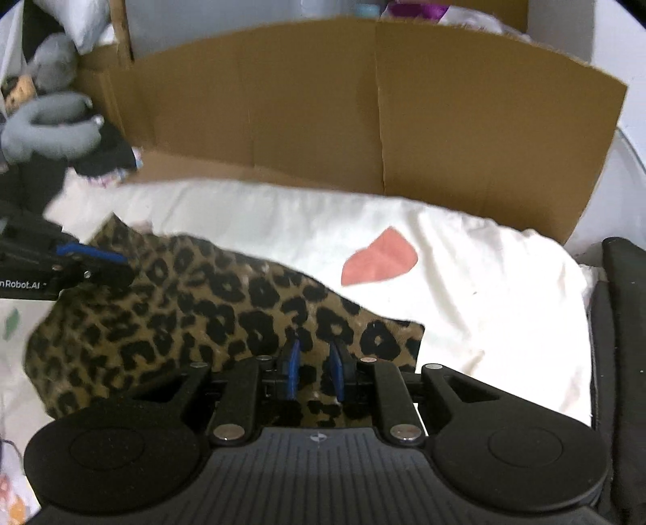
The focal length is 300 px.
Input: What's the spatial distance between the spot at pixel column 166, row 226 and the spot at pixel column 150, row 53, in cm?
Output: 43.3
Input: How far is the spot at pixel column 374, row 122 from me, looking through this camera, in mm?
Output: 300
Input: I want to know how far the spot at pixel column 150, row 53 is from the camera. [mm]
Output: 406
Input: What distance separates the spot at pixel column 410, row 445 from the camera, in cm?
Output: 5.3
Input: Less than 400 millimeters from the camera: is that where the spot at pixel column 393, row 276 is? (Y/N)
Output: Y
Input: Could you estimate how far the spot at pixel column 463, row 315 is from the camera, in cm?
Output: 21.4
